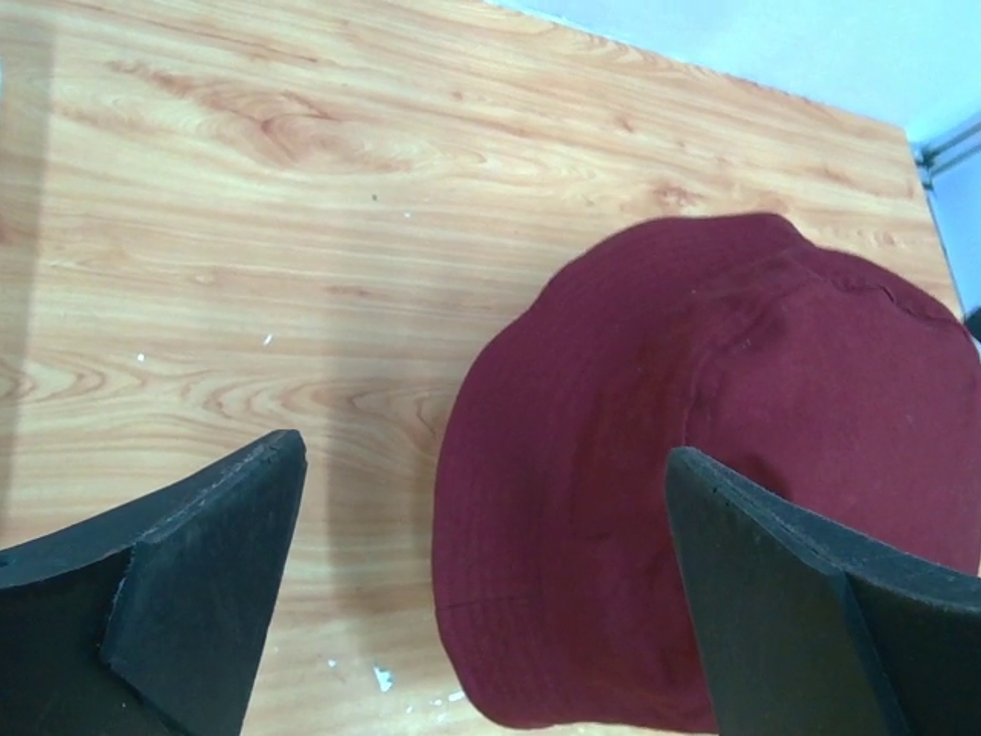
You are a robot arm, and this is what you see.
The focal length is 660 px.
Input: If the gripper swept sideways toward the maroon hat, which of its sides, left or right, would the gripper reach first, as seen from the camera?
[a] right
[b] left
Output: b
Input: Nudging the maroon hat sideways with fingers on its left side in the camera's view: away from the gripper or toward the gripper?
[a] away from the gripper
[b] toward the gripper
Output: a
